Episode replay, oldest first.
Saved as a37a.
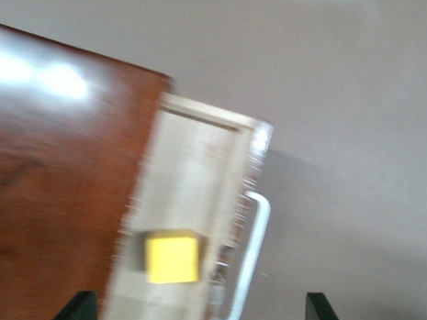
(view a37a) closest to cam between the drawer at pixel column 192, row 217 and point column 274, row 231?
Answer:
the drawer at pixel column 192, row 217
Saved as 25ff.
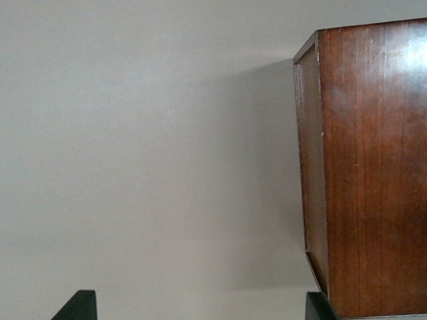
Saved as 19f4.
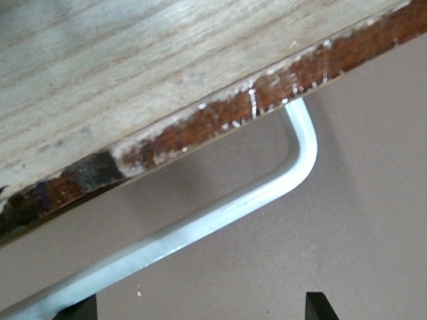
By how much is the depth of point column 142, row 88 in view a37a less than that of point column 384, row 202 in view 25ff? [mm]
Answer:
54 mm
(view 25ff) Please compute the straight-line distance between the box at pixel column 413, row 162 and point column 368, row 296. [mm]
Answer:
around 168 mm
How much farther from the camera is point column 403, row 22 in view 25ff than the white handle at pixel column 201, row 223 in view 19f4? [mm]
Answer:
250 mm
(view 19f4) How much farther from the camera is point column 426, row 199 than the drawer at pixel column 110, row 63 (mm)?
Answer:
around 146 mm
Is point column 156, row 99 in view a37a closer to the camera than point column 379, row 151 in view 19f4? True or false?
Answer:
false
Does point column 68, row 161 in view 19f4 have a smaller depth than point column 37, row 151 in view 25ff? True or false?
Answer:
true
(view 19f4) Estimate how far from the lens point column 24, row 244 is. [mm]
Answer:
around 265 mm
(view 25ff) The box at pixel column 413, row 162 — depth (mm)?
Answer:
around 390 mm
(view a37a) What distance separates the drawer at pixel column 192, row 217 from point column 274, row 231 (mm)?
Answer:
around 184 mm
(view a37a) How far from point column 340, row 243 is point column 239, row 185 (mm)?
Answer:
around 276 mm
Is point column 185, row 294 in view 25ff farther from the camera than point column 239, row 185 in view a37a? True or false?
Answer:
true
